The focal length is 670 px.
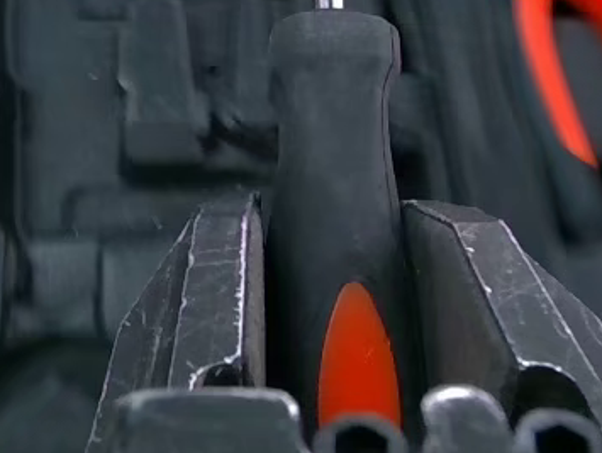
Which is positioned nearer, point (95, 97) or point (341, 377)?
point (341, 377)

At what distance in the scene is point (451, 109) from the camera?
0.179 m

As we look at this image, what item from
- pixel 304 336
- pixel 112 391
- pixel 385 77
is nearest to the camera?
pixel 112 391

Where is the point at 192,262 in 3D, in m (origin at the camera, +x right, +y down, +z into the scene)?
(-0.012, 0.004, 0.073)

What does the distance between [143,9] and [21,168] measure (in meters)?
0.055

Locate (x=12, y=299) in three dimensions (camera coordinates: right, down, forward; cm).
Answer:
(-6.8, 1.7, 15.6)

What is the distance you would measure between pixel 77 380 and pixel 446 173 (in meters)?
0.105

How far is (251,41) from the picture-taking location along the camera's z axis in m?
0.187

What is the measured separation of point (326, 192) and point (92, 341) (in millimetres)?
89

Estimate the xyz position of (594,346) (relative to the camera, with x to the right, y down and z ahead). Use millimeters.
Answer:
(27, 11, 63)

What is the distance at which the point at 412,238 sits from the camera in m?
0.093

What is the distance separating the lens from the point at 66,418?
0.151 m

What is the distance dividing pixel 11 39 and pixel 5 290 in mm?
82

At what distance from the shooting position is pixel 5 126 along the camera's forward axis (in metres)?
0.178

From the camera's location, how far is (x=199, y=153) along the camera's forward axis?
0.574 feet

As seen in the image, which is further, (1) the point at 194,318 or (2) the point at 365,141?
(2) the point at 365,141

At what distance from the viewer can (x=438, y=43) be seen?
7.33 inches

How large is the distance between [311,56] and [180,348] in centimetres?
5.7

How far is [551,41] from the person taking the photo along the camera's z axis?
0.652ft

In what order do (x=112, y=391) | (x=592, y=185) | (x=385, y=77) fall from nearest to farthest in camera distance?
(x=112, y=391) < (x=385, y=77) < (x=592, y=185)

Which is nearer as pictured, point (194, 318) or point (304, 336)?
point (194, 318)

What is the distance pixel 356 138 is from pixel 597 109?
125 mm

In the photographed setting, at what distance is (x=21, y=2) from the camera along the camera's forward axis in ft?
0.651
